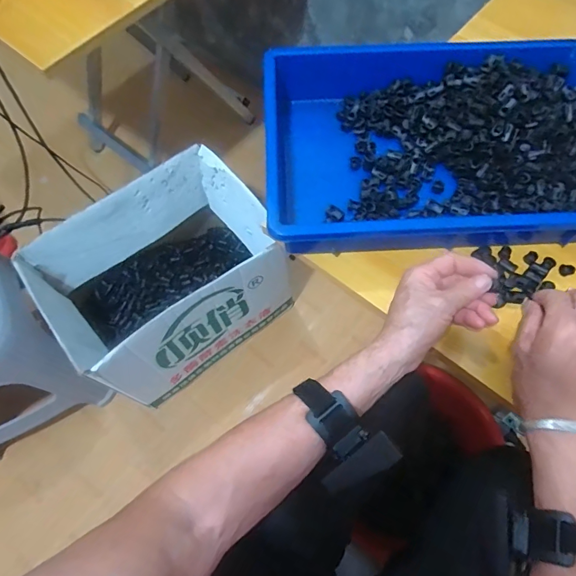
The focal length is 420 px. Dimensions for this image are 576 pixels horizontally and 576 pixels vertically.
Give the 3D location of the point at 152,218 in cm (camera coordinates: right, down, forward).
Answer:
(-26.7, -13.0, 87.4)

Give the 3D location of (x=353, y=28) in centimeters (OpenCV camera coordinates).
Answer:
(14.6, -54.3, 95.4)

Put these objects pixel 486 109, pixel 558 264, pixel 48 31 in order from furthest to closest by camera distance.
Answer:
pixel 48 31 → pixel 486 109 → pixel 558 264

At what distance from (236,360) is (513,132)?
0.69 m

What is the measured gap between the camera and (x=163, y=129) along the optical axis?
1116mm

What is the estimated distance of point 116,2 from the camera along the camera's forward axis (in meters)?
0.67

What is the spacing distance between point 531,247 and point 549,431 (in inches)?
8.16

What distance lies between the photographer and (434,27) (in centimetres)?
81.8

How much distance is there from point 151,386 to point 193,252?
0.32 metres

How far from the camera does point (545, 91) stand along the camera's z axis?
464mm

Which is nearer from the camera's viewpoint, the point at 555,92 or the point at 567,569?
the point at 567,569

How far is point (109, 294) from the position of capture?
2.898 feet

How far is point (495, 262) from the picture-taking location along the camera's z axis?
16.95 inches

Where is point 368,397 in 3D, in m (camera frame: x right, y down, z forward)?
(0.069, 0.095, 0.341)

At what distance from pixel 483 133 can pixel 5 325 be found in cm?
73.0

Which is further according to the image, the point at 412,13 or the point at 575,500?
the point at 412,13

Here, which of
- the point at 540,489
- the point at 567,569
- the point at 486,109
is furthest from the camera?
the point at 486,109

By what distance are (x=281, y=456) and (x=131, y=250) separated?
685mm

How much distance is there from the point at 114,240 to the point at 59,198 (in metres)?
0.55

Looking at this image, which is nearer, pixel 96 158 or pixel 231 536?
pixel 231 536

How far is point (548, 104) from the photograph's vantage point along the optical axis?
45.8cm

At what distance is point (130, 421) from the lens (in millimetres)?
884

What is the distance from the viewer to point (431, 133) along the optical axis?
0.49 metres
